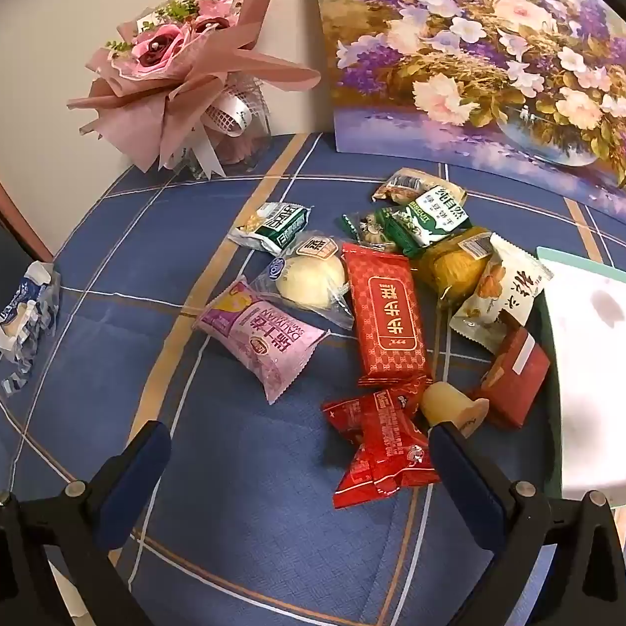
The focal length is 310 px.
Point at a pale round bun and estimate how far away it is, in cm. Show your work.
Location: (308, 280)
Edges: (276, 281), (345, 281)
Apparent size = 345 - 276 = 69 px
Actual size: about 5.1 cm
Distance = focal length * actual size / apparent size = 310 * 5.1 / 69 = 22.9 cm
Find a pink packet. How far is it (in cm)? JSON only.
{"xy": [275, 346], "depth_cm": 21.0}
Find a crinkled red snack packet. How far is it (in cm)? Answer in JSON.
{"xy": [380, 278], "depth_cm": 22.9}
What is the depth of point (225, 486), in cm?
19.8
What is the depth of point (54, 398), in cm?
26.7
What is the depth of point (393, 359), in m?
0.203
